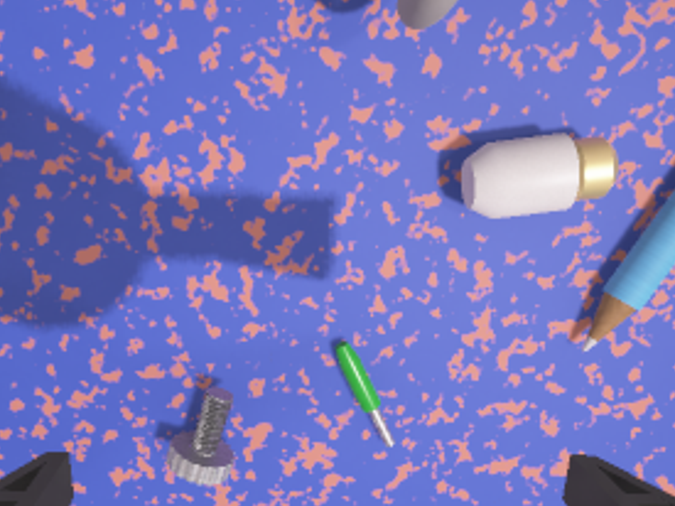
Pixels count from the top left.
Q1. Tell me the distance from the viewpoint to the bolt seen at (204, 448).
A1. 22.2 cm

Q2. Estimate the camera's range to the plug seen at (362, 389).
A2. 23.3 cm

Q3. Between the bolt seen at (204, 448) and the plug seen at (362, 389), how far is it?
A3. 6.0 cm

